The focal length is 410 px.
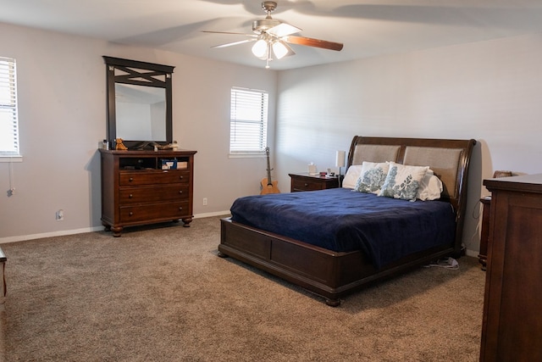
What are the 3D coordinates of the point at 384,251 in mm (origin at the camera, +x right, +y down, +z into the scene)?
(944, 587, 3396)

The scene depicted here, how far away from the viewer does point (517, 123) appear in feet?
13.9

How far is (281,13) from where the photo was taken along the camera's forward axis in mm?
3713

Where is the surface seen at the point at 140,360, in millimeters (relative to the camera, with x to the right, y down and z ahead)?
(-740, 1015, 2301)

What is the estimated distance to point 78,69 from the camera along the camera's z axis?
4926 millimetres

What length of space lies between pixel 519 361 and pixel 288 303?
6.23ft

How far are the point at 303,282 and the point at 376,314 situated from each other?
0.63 m

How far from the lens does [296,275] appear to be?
3426 millimetres

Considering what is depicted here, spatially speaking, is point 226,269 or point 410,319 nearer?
point 410,319

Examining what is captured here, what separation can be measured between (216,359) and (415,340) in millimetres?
1283

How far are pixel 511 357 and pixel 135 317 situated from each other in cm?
229

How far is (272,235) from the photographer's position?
12.1ft

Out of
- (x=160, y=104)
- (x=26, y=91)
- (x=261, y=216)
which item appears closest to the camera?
(x=261, y=216)

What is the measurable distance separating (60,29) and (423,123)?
14.4 feet

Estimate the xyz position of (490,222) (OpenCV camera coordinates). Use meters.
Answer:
(0.80, 0.15, 1.48)

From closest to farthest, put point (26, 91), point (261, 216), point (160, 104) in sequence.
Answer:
point (261, 216)
point (26, 91)
point (160, 104)

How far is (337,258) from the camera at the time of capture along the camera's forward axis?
310cm

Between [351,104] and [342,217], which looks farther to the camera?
[351,104]

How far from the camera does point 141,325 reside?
2.73 metres

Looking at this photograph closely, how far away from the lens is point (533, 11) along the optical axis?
340 cm

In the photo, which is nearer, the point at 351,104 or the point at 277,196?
the point at 277,196

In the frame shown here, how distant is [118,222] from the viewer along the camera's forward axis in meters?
4.87

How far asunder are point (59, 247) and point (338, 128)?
396 centimetres
